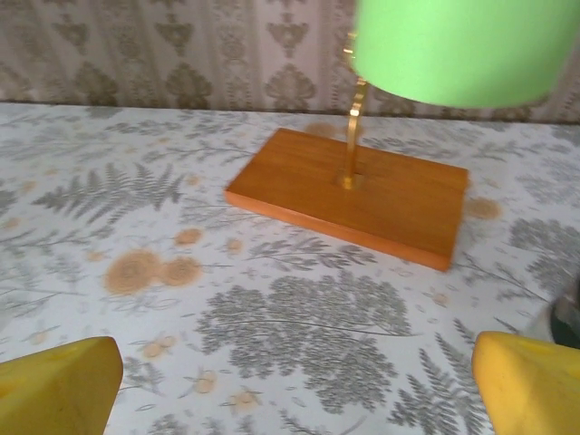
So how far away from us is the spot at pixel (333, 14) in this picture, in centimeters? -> Approx. 39.8 cm.
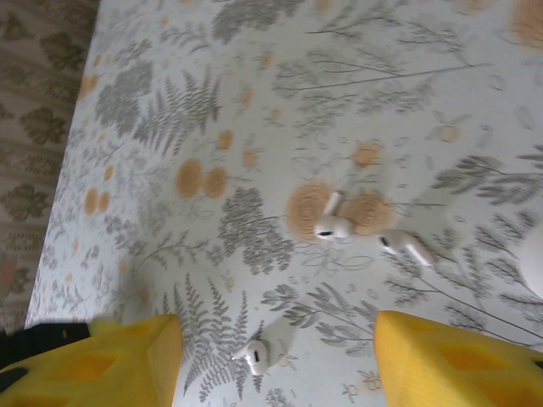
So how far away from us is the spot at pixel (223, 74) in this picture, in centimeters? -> Approx. 32.0 cm.
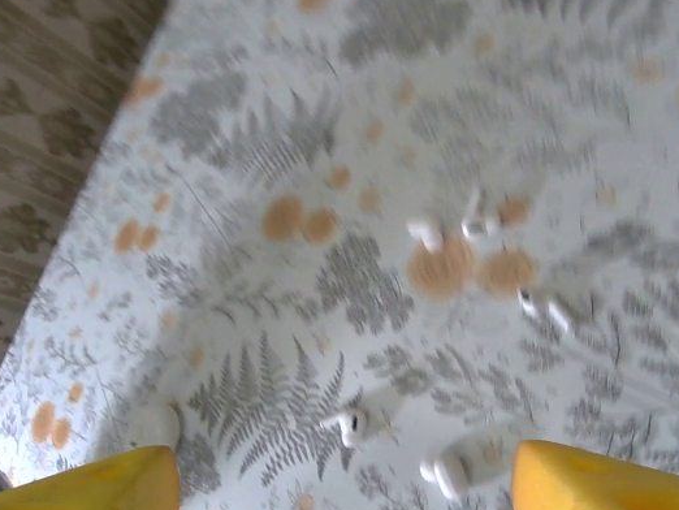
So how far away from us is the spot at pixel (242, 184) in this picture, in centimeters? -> Approx. 45.2 cm.
